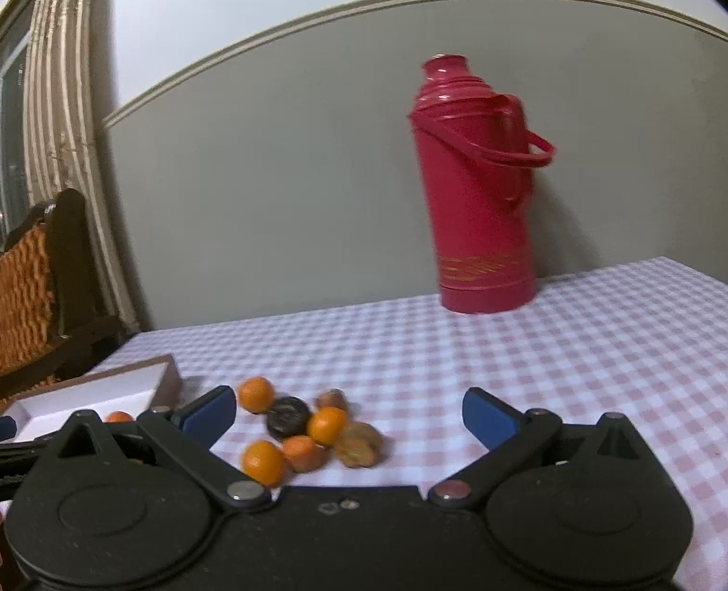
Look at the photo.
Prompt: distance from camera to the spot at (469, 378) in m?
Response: 0.319 meters.

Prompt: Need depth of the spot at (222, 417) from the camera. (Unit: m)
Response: 0.112 meters.

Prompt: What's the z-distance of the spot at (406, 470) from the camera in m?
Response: 0.223 meters.

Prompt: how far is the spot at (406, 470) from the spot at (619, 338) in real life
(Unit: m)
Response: 0.274 meters.

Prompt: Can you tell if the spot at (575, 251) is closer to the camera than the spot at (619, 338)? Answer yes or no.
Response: No.

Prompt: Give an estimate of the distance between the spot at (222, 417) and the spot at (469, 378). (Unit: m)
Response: 0.259 meters.

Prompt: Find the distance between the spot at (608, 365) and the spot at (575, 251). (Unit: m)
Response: 0.341 meters.

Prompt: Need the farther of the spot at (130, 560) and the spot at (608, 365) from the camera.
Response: The spot at (608, 365).

